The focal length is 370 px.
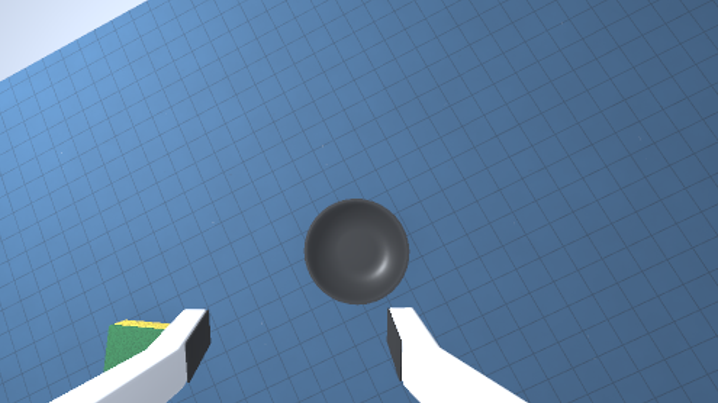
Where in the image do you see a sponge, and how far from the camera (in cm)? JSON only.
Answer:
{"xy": [129, 339], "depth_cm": 43.4}

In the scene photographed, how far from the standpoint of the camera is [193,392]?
18.07 inches

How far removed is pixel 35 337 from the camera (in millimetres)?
468

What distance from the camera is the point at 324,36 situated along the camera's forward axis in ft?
1.652

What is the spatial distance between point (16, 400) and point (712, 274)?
888mm

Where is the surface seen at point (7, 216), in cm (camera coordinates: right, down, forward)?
(-51.6, 2.2, 48.5)

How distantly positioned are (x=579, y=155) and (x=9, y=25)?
80.28 inches

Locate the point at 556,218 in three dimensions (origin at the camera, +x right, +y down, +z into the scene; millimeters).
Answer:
(236, 19, 475)

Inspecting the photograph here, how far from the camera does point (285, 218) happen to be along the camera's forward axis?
479 mm

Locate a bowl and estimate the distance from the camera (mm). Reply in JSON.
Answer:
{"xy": [356, 251], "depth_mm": 470}

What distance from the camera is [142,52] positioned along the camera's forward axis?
506 millimetres

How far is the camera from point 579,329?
18.19 inches

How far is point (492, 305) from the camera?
0.466m

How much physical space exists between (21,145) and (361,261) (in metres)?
0.535

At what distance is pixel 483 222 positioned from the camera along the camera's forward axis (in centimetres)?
47.5

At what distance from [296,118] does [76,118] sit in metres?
0.334
